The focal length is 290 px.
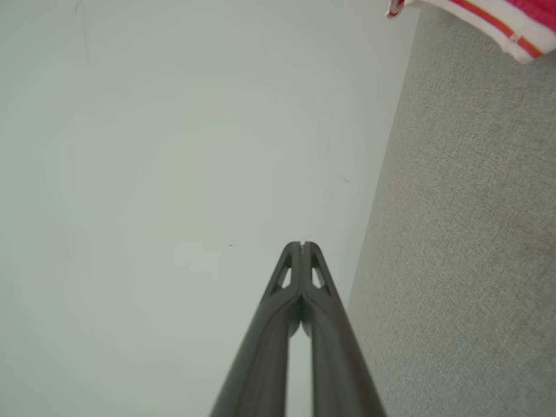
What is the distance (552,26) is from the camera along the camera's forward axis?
0.098 meters

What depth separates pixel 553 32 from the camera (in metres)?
0.098

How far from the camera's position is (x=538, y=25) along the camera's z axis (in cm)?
10.2

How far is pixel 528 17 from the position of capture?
0.105 metres
